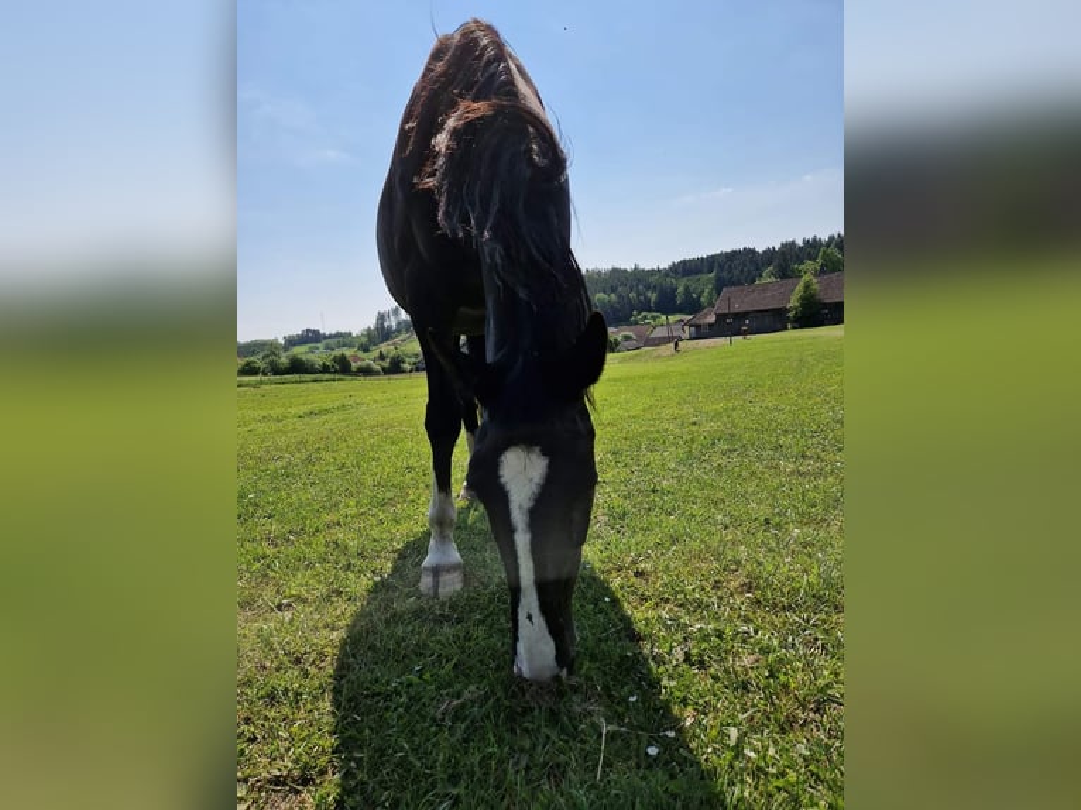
Checking: how far is the grazing horse at pixel column 507, row 319 from my camera right now?
A) 1.37 m
B) 0.80 m
A
